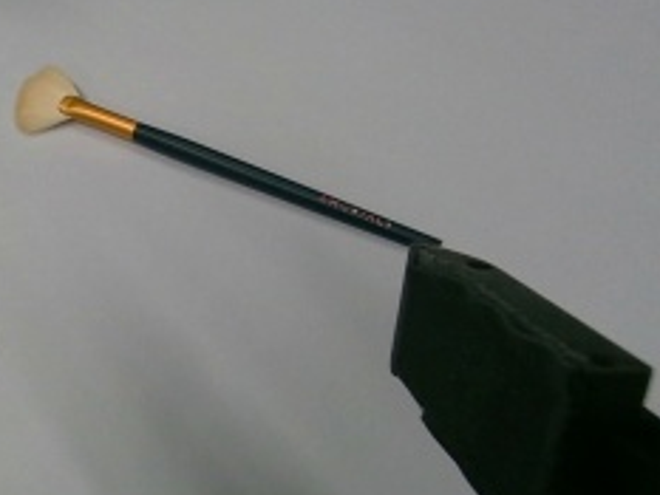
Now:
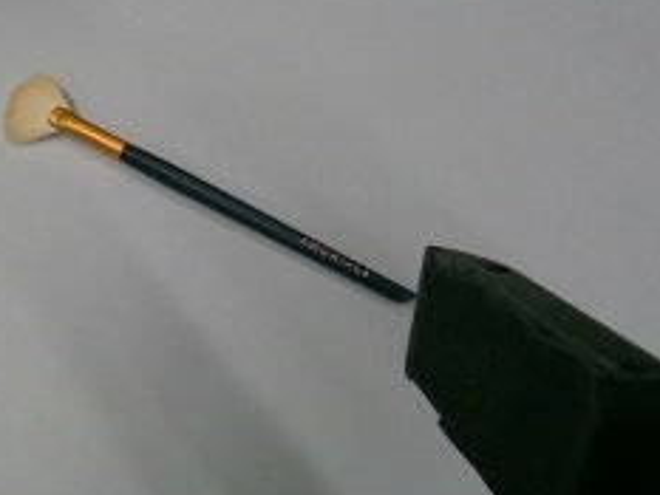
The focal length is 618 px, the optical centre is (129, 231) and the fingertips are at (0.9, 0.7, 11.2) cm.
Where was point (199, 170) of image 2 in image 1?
[213, 142]
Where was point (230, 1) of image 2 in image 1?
out of view
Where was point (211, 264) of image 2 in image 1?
[231, 230]
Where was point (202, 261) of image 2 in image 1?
[222, 228]
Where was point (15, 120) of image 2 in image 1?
[26, 111]
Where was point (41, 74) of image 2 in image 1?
[49, 67]
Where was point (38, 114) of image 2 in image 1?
[48, 104]
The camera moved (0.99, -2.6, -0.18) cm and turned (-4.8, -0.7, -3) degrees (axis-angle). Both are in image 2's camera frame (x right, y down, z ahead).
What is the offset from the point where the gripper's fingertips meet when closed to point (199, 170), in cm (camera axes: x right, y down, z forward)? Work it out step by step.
Match in image 1: (213, 142)
Lens distortion: small
With the camera's turn undone = (213, 142) rotated by (4.8, 0.7, 3) degrees = (228, 93)
Shift in y = 93 − 170 = -77 px
Pixels from centre = 93 − 231 = -138 px
Depth = (focal length × move down − pixels from centre × move ahead) / shift = (618 × (-2.6) − (-138) × (-0.18)) / (-77) = (-1606.8 − 24.84) / (-77) = -1631.64 / (-77) = 21.2 cm
Right of the camera = (x − centre x) × depth / focal length = (199 − 129) × 21.2 / 618 = 2.4 cm
Down from the camera = (y − centre y) × depth / focal length = (170 − 231) × 21.2 / 618 = -2.1 cm
Offset = (right, down, depth) − fingertips = (2.4, -2.1, 21.2) − (0.9, 0.7, 11.2) = (1.5, -2.8, 10.0) cm
Between the fingers? no
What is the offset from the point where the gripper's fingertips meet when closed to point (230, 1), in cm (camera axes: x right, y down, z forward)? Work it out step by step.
Match in image 1: out of view, so can't triangulate
Depth by eye ≈ 26.2 cm
Right of the camera = (x − centre x) × depth / focal length = (230 − 129) × 26.2 / 618 = 4.3 cm
Down from the camera = (y − centre y) × depth / focal length = (1 − 231) × 26.2 / 618 = -9.8 cm
Offset = (right, down, depth) − fingertips = (4.3, -9.8, 26.2) − (0.9, 0.7, 11.2) = (3.4, -10.5, 15.0) cm
Between the fingers? no
